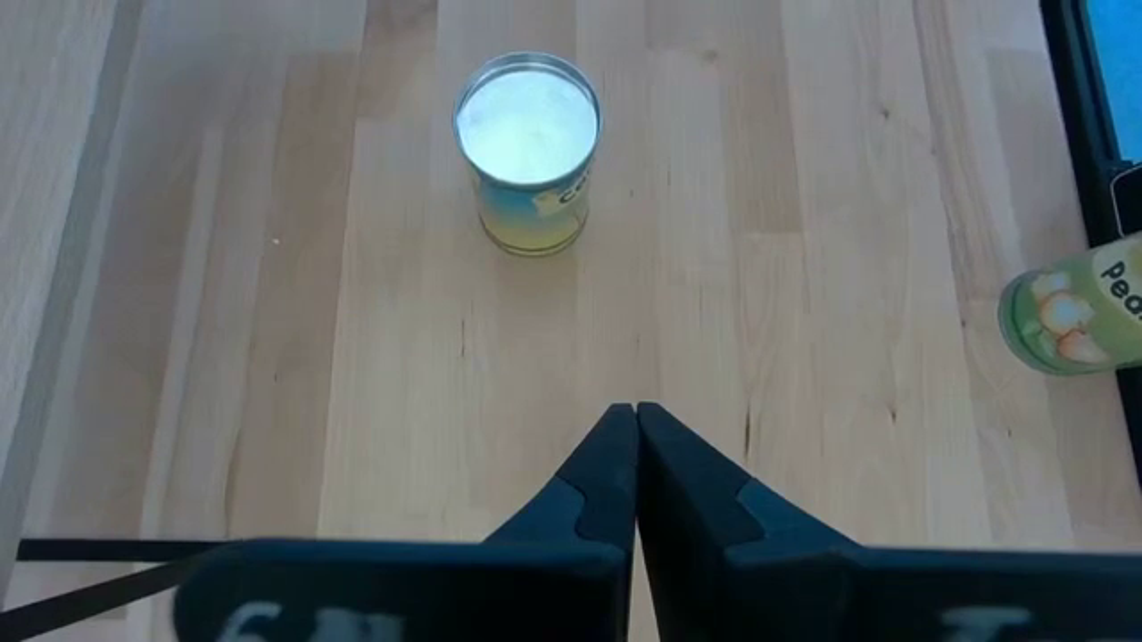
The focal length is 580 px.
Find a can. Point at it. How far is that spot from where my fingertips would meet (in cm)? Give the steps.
Where the fingertips would meet: at (629, 427), depth ≈ 11.0 cm
Can: at (525, 116), depth ≈ 26.9 cm
Forward = object depth − fingertip depth = 26.9 − 11.0 = 15.9 cm
Right of the fingertips ≈ -3.4 cm
Down from the fingertips ≈ -11.7 cm
Distance = √(forward² + right² + down²) = √(15.9² + (-3.4)² + (-11.7)²) = 20.0 cm
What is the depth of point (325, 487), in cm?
31.7
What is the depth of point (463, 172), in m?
0.362
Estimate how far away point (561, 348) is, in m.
0.339
